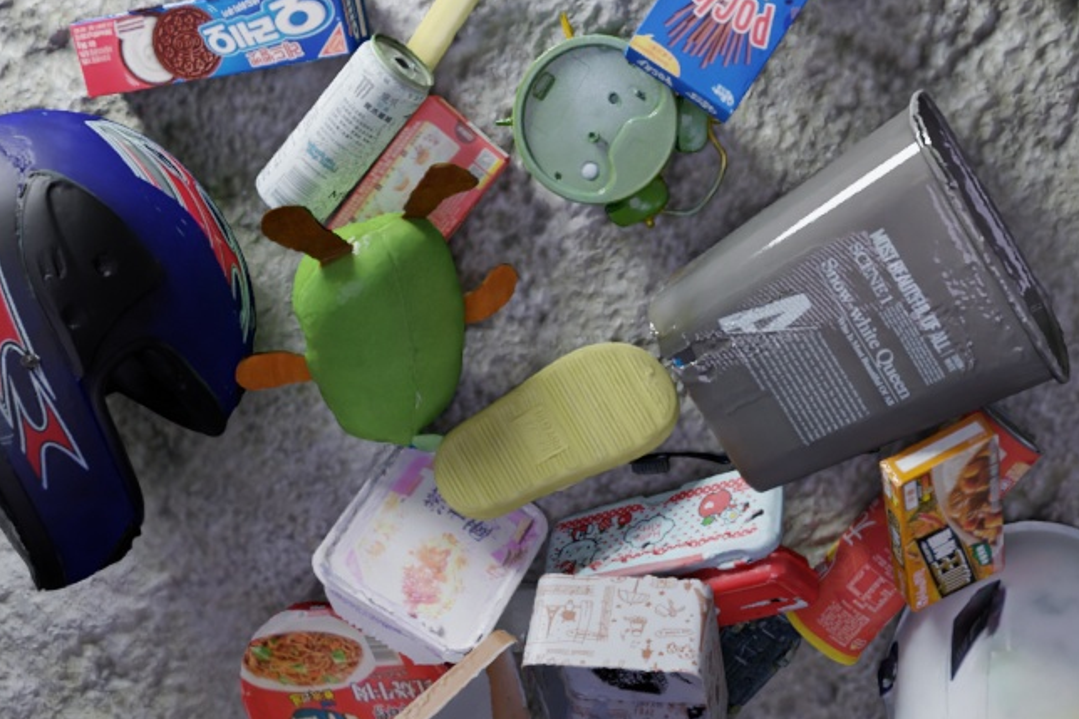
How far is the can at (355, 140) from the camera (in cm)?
111.1
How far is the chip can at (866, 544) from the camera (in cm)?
112.4
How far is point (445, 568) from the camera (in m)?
1.121
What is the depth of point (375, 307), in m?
1.059
